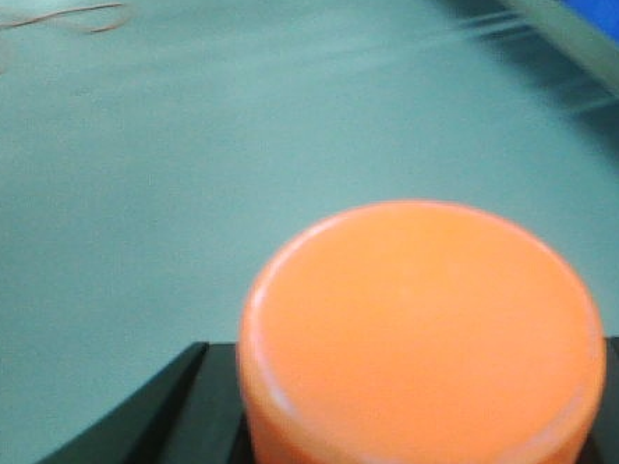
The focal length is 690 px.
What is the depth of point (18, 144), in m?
1.892
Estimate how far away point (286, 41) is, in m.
2.351
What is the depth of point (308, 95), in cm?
211.1
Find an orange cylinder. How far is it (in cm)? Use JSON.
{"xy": [423, 343], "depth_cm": 9.3}
